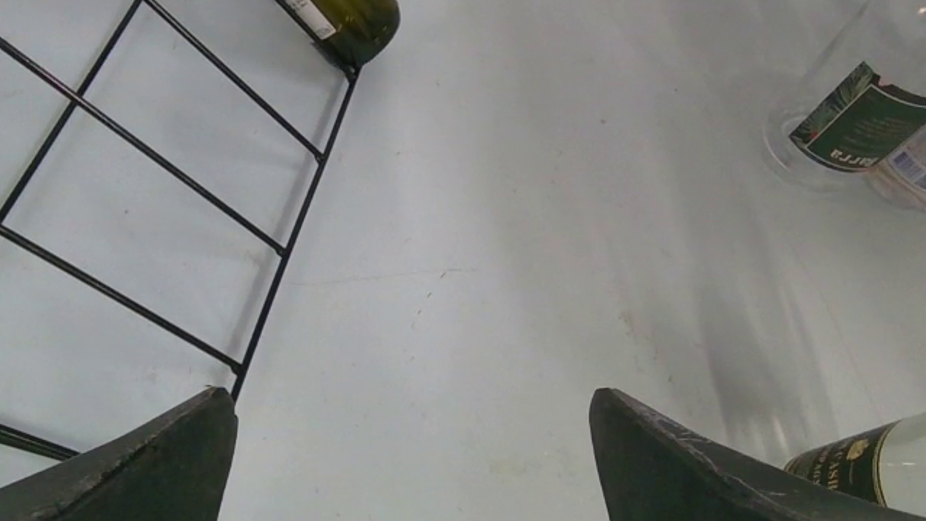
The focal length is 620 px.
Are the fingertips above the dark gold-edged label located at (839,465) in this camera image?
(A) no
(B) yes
B
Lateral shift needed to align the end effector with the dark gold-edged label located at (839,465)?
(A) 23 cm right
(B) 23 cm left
A
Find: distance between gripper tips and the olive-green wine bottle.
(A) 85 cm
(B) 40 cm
B
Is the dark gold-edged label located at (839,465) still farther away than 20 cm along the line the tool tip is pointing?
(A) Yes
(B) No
B
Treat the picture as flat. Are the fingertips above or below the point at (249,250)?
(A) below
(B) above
A
